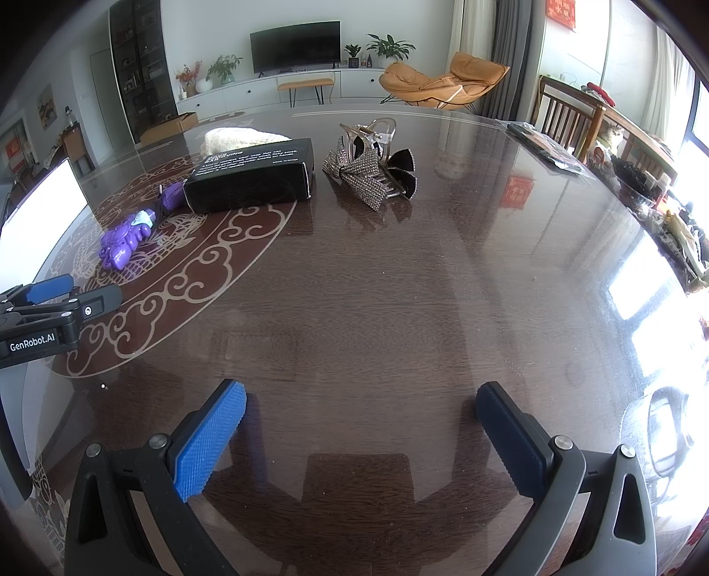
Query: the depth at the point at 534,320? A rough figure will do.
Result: 14 centimetres
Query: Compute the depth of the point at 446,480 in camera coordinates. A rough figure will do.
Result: 9 centimetres
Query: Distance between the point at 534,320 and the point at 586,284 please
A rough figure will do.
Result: 8 centimetres
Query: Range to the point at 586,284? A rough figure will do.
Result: 16 centimetres
